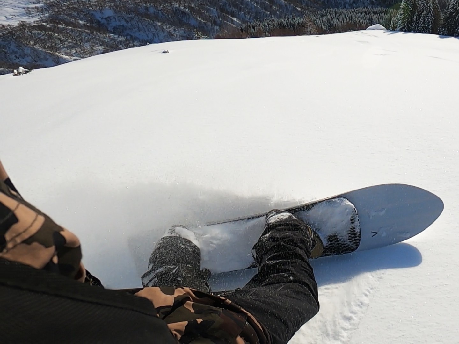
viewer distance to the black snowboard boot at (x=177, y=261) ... 118.4 centimeters
